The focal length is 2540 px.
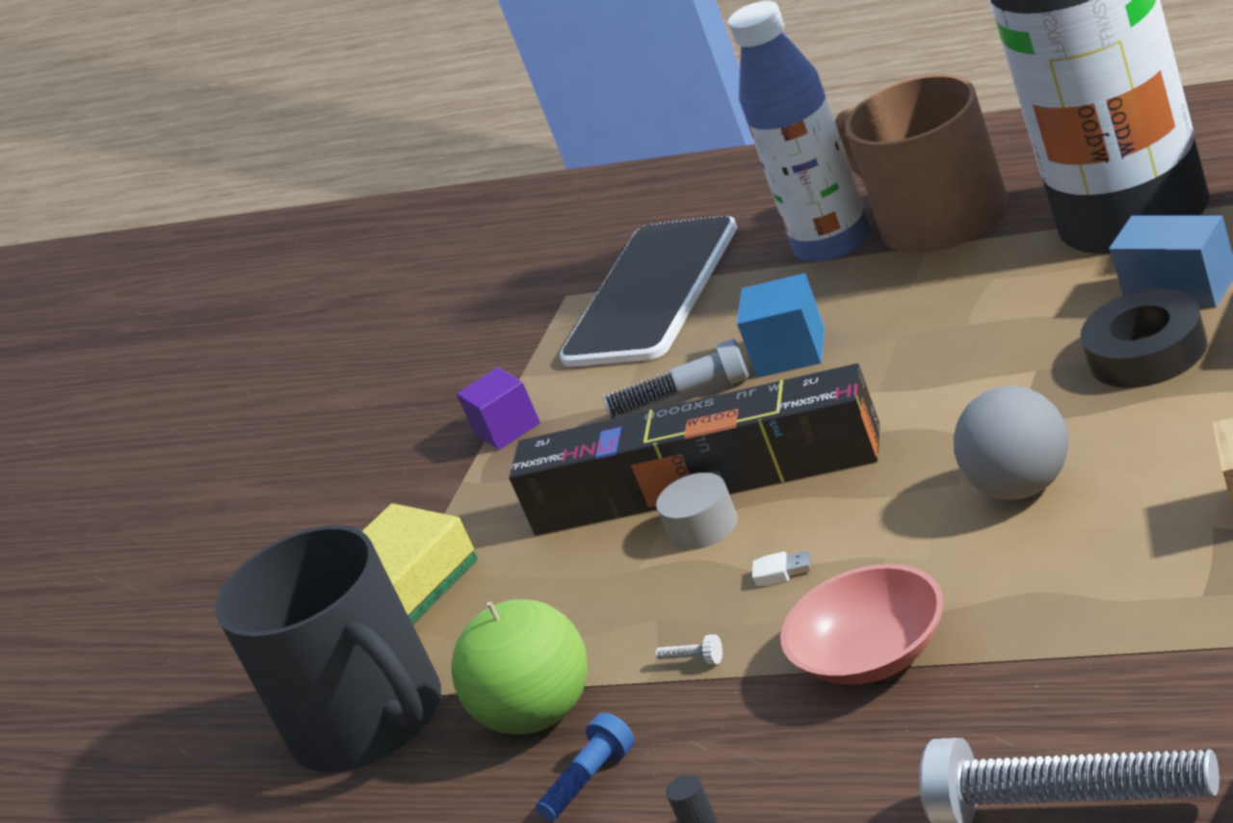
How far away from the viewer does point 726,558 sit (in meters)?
1.319

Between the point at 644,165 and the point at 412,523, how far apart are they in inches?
17.03

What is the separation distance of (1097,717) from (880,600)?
0.143 m

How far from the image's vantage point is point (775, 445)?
1345 millimetres

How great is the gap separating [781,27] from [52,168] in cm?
264.6

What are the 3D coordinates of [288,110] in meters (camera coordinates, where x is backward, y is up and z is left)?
(-3.798, 0.450, 0.490)

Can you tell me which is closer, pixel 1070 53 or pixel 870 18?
pixel 1070 53

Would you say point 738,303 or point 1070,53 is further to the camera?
point 738,303

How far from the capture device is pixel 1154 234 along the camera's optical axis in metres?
1.363

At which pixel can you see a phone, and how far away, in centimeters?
[648, 292], 156.6 centimeters

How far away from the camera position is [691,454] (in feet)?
4.445

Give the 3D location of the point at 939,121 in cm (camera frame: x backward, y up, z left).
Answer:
(-153.9, 17.5, -19.6)

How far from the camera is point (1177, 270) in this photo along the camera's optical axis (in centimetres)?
135.2

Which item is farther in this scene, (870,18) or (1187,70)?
(870,18)

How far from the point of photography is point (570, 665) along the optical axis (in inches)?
48.35

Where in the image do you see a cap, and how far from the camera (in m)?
(690, 801), 1.137 m

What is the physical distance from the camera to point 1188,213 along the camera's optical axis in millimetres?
1427

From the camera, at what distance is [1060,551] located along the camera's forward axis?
4.030ft

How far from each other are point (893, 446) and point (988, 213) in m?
0.215
